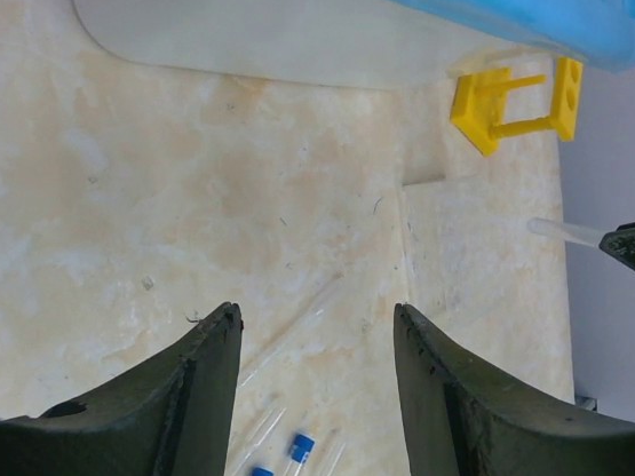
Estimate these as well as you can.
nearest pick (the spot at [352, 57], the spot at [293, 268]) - the spot at [352, 57]
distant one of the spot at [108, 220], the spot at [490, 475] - the spot at [108, 220]
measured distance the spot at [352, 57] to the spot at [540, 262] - 47 cm
